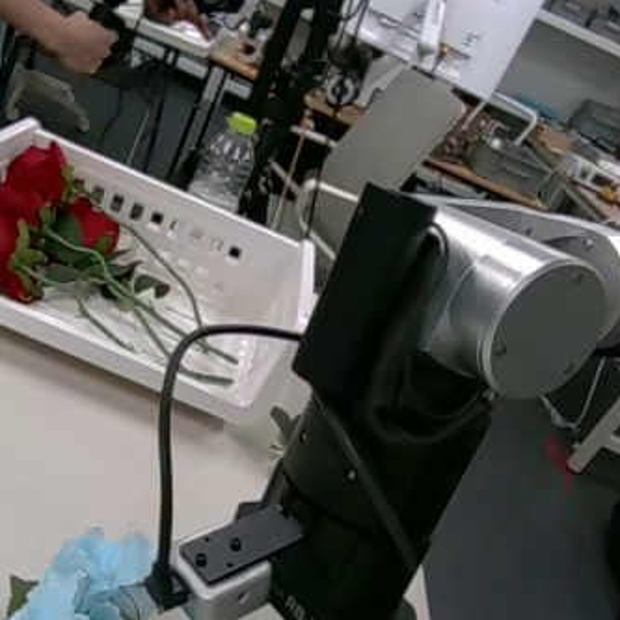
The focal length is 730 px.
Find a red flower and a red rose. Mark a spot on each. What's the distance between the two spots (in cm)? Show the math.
Red flower: at (45, 172), depth ≈ 77.5 cm
Red rose: at (12, 200), depth ≈ 72.5 cm
Gap in the image plane ≈ 4.6 cm
Depth gap = 77.5 − 72.5 = 5.0 cm
Straight-line distance = √(gap in the image plane² + depth gap²) = √(4.6² + 5.0²) = 6.8 cm
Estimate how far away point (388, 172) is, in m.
1.86
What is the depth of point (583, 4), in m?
4.99
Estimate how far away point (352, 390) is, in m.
0.34
